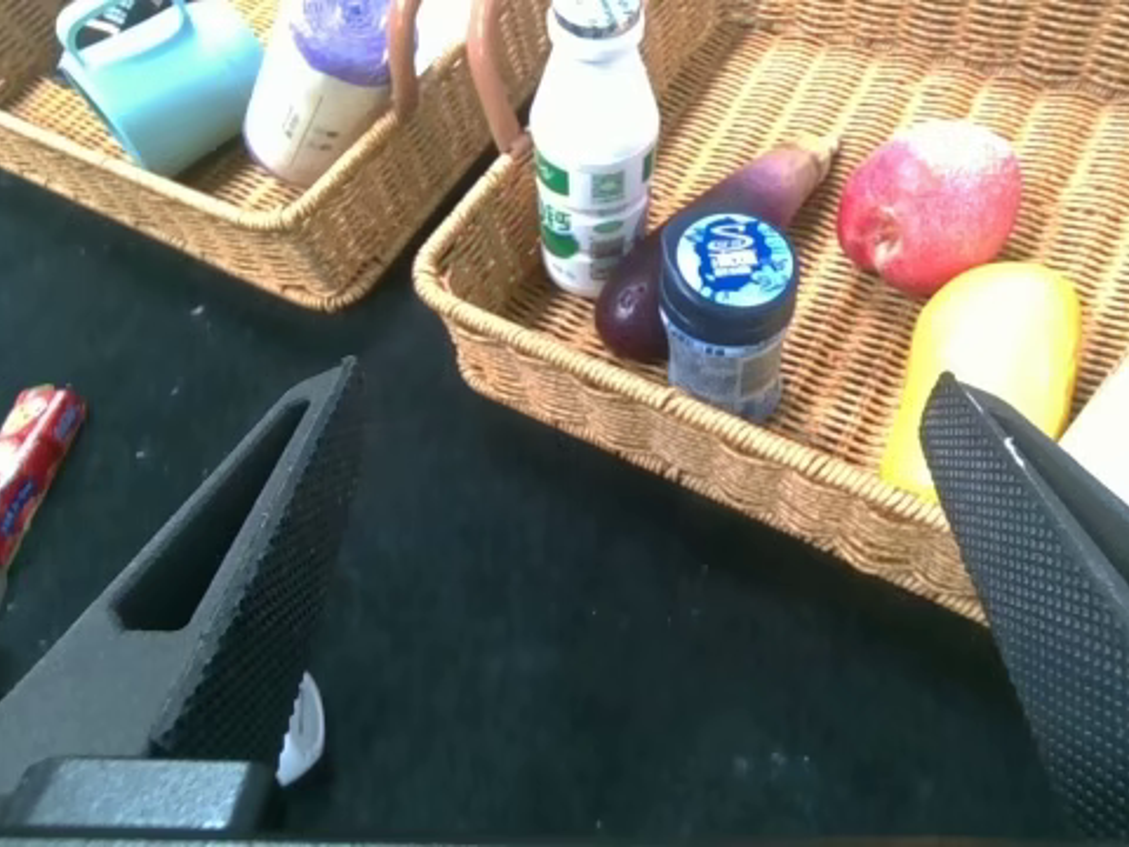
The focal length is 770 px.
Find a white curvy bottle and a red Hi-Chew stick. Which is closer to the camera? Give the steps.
White curvy bottle: at (596, 114), depth ≈ 28.3 cm
Red Hi-Chew stick: at (5, 492), depth ≈ 36.5 cm
Comparison: 28.3 < 36.5
Closer: white curvy bottle
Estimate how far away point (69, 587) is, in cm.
35.5
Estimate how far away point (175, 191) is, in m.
0.375
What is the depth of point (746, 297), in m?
0.260
